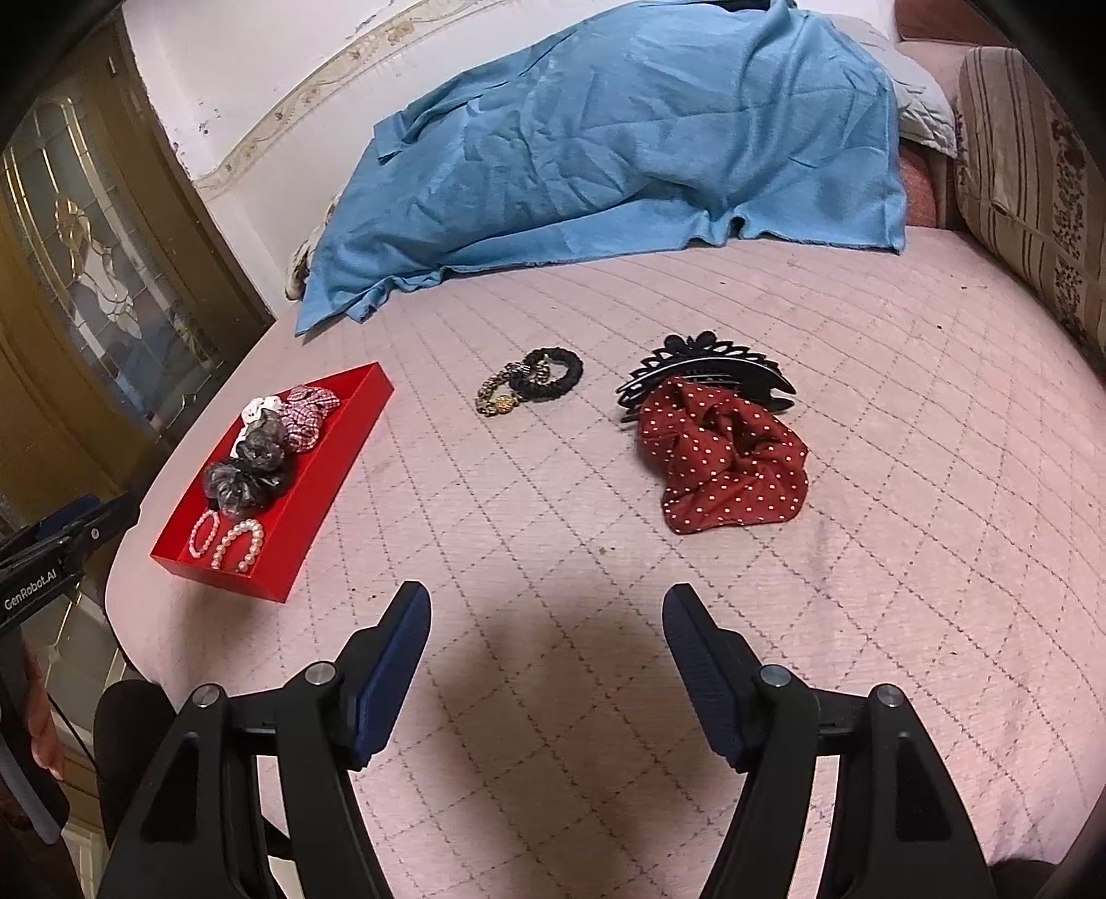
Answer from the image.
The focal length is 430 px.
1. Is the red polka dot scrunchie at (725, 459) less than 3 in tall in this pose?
Yep.
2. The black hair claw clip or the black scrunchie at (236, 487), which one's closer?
Going with the black hair claw clip.
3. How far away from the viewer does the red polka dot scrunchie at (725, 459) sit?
7.5 in.
